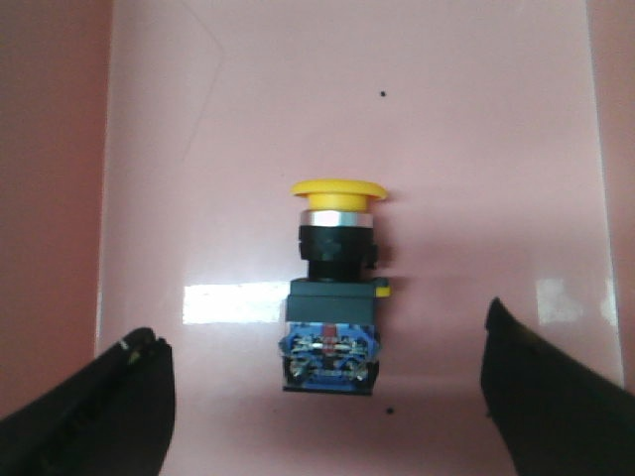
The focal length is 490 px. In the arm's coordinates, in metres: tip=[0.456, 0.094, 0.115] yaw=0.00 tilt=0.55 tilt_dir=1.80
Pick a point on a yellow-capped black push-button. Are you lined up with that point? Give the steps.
Yellow-capped black push-button: at (332, 288)
Spot straight below the gripper: (349, 343)
Offset right in the picture ~ -0.005 m
Offset up in the picture ~ 0.020 m
Picture right, in the arm's axes = (cos(yaw), sin(yaw)) = (cos(0.00), sin(0.00)) = (1.000, 0.000)
Picture up, in the arm's axes = (-sin(yaw), cos(yaw)) = (0.000, 1.000)
Move = offset right * picture right + offset up * picture up = -0.005 * (1.000, 0.000) + 0.020 * (0.000, 1.000) = (-0.005, 0.020) m
Goal = tip + move = (0.456, 0.094) + (-0.005, 0.020) = (0.451, 0.114) m
Distance to move = sqrt((-0.005)**2 + 0.020**2) = 0.021 m
Lined up (within 0.02 m)? 0.021 >= 0.02, so no
